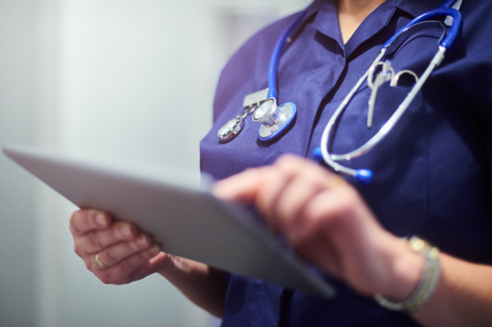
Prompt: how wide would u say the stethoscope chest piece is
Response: 5.1 centimeters

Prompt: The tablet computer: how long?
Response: 27.3 centimeters

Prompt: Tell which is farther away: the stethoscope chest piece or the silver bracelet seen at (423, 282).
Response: The stethoscope chest piece

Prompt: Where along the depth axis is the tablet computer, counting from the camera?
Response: 35.8 centimeters

